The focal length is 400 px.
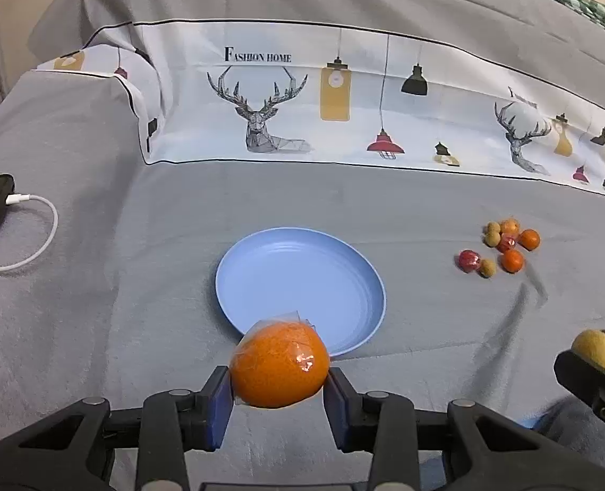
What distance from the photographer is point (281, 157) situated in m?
0.705

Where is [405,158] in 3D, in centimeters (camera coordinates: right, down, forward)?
(20.7, -17.6, 76.9)

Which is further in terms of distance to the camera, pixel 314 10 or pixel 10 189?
pixel 314 10

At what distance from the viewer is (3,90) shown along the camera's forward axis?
0.781 m

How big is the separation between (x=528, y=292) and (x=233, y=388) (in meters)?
0.549

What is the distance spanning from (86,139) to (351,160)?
47.4 cm

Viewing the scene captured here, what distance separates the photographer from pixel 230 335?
414 millimetres

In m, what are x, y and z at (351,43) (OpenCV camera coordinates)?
(0.100, -0.400, 0.706)

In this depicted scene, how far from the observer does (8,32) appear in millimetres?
710

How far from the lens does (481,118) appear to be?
0.809 metres

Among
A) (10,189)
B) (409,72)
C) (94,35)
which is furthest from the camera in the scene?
(409,72)

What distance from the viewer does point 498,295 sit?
1.735ft

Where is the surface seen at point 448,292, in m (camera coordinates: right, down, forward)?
(0.203, 0.062, 0.519)

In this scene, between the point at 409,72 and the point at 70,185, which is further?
the point at 409,72

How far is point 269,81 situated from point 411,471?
0.758 m

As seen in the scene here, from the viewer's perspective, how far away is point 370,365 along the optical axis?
1.363 feet

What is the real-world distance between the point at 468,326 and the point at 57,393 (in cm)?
46.9

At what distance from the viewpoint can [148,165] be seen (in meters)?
0.628

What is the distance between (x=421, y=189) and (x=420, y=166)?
8.7 centimetres

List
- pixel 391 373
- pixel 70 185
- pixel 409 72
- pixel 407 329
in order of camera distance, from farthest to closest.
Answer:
pixel 409 72, pixel 407 329, pixel 391 373, pixel 70 185

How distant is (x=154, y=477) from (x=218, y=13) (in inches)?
30.21

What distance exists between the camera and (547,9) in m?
0.693

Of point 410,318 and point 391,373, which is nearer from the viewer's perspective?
point 391,373
